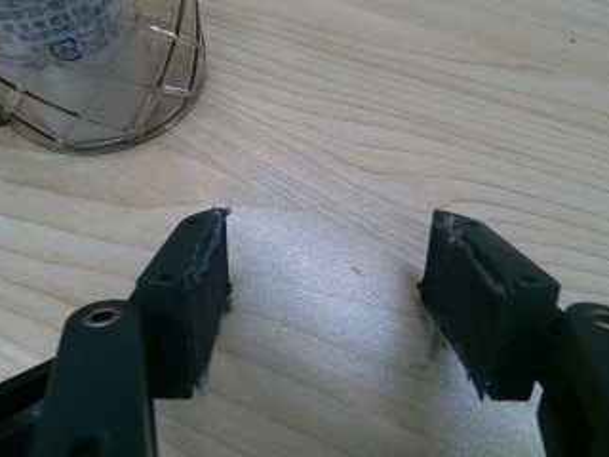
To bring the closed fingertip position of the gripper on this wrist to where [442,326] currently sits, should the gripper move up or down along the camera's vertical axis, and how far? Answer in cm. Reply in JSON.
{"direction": "down", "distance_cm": 1.7}

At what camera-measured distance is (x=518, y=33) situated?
0.163 meters

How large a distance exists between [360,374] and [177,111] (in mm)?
96

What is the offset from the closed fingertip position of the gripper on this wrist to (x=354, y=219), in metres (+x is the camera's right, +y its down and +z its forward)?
(0.008, -0.009, 0.006)

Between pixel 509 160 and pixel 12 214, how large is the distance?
150 millimetres

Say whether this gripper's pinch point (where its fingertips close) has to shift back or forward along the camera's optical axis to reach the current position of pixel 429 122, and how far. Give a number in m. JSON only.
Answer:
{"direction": "forward", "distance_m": 0.026}

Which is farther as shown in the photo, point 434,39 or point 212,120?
point 434,39

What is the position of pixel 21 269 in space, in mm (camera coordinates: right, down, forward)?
(-76, 11, 108)

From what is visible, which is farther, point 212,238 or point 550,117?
point 550,117

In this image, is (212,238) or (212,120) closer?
(212,238)

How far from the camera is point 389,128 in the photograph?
0.136 metres

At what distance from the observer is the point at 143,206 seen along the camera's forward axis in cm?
11.9

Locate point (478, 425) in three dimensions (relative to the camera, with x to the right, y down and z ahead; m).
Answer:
(0.039, 0.044, 0.094)

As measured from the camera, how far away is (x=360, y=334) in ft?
0.337

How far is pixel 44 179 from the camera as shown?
123mm

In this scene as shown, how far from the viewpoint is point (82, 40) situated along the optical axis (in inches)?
3.76

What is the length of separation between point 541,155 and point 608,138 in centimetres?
2.5

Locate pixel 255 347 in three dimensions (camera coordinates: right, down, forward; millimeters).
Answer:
(-12, 29, 100)

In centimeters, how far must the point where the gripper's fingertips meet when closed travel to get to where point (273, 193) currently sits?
2.5

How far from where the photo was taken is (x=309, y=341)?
4.00 inches

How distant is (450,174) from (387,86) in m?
0.041

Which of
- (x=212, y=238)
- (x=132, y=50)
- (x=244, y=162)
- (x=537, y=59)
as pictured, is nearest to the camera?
(x=212, y=238)

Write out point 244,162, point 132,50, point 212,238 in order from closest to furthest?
point 212,238, point 132,50, point 244,162

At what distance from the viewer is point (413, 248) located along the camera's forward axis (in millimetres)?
115

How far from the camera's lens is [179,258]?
0.239 feet

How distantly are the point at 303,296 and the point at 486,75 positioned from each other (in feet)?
0.354

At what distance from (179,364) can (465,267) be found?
5.4 cm
